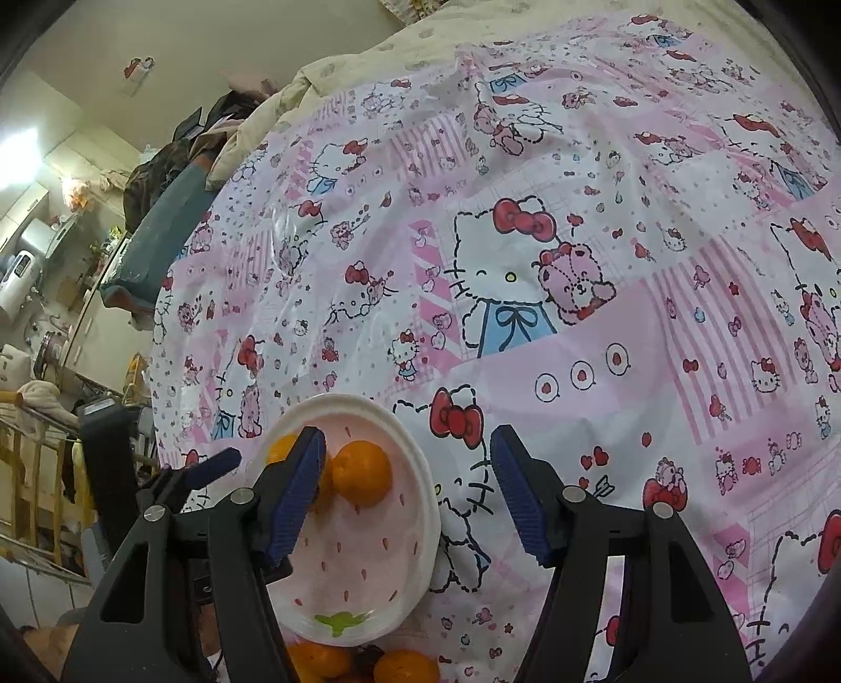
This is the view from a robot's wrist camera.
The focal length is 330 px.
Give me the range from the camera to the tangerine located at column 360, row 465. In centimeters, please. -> 20.3 cm.
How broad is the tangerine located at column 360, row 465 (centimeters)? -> 4.3 cm.
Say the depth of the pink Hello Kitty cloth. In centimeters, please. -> 19.2 cm.
